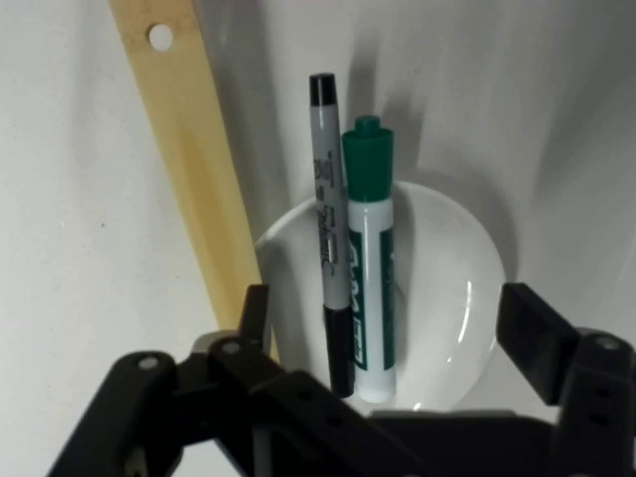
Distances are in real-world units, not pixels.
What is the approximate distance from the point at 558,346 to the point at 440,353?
0.338ft

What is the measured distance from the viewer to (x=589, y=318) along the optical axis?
0.828 feet

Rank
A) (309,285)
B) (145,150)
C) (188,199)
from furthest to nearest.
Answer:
(309,285) > (145,150) > (188,199)

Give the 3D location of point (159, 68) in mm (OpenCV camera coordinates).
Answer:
(-49, -53, 150)

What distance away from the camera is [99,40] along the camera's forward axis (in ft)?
0.572

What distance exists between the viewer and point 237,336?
0.119m

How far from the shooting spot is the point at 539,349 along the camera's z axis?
0.457ft

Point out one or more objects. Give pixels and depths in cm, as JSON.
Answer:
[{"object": "green-capped white marker", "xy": [371, 278], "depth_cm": 19.6}, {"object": "small white dish", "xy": [444, 265], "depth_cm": 22.1}, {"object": "wooden spoon", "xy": [189, 152], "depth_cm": 16.1}]

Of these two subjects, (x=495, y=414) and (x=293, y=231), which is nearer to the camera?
(x=495, y=414)

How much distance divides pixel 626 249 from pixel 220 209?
199 millimetres

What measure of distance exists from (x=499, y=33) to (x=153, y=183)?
0.499ft

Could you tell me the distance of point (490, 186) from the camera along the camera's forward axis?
22.0 centimetres

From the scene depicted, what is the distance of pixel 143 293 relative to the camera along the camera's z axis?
205mm

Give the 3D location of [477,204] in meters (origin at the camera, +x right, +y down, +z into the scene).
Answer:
(0.072, -0.015, 0.222)

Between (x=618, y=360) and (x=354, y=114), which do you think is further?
(x=354, y=114)

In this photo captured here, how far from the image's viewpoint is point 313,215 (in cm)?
20.2

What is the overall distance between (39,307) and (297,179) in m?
0.120

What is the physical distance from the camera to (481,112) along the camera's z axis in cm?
20.9
